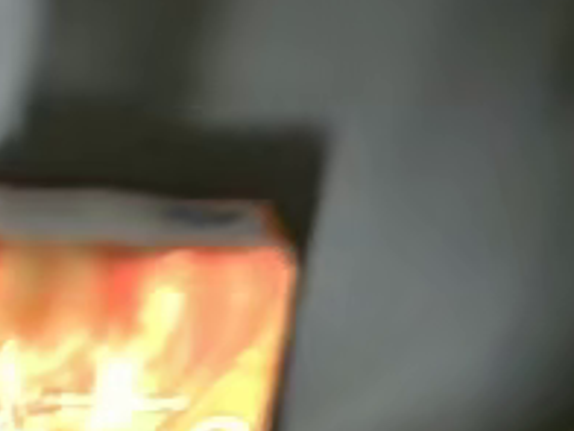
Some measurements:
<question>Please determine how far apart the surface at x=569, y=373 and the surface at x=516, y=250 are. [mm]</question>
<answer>26</answer>
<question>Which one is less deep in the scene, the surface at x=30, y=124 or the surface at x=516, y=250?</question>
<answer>surface at x=30, y=124</answer>
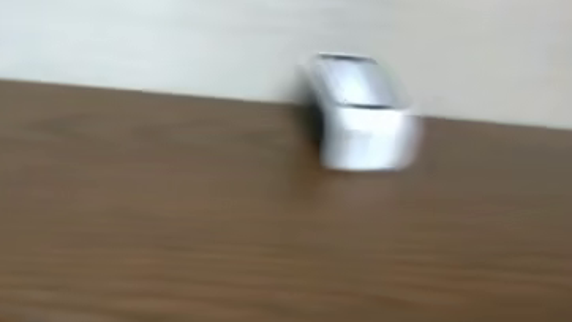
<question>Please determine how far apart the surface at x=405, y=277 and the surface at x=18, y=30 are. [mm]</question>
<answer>447</answer>
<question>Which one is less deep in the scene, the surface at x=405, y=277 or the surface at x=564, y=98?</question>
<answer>surface at x=405, y=277</answer>
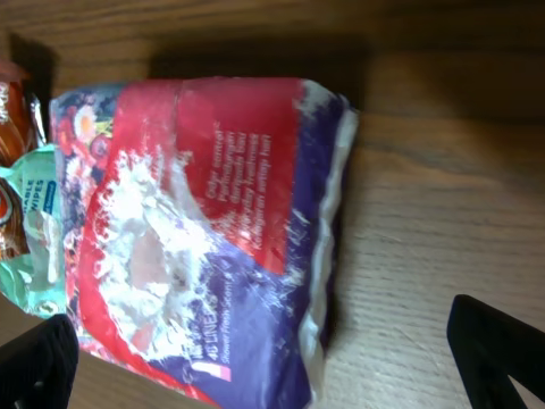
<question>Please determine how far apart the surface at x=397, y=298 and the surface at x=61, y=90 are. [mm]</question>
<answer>227</answer>
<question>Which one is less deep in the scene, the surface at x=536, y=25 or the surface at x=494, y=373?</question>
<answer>surface at x=494, y=373</answer>
